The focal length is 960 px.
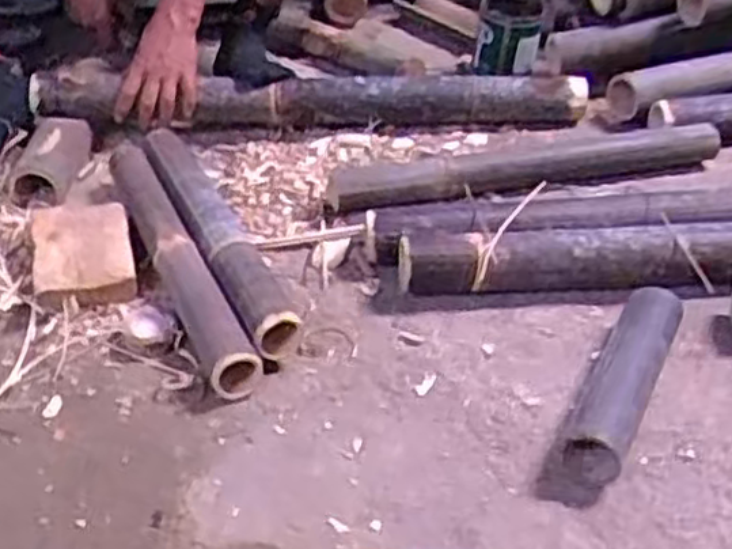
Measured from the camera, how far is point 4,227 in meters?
1.187

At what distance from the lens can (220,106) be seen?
4.568 ft

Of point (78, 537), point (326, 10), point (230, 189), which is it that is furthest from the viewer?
point (326, 10)

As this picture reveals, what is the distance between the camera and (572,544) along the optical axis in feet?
2.770

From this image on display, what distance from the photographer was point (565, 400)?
3.252ft

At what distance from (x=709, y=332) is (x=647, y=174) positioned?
344mm

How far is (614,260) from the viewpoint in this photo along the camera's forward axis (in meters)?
1.119

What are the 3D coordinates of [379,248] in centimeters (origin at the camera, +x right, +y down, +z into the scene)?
(1.6, -3.2, 116.4)

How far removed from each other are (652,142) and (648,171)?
62 millimetres

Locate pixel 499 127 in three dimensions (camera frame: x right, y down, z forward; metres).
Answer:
(0.199, -0.220, 1.448)

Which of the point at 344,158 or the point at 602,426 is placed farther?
the point at 344,158

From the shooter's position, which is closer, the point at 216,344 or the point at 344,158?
the point at 216,344

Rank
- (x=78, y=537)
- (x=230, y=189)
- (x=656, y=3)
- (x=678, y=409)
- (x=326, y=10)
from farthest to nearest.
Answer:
(x=326, y=10) > (x=656, y=3) > (x=230, y=189) > (x=678, y=409) > (x=78, y=537)

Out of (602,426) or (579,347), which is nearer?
(602,426)

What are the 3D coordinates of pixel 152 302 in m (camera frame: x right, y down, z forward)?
(-0.245, 0.032, 1.092)

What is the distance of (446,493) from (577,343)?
0.895ft

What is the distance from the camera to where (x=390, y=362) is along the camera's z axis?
1.040 meters

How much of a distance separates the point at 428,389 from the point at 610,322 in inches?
8.96

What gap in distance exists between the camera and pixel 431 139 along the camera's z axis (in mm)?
1431

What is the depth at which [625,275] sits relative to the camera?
1.121 meters

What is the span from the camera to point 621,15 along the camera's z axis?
5.070 ft

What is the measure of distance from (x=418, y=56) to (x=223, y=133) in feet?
1.261

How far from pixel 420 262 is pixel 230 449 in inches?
12.37
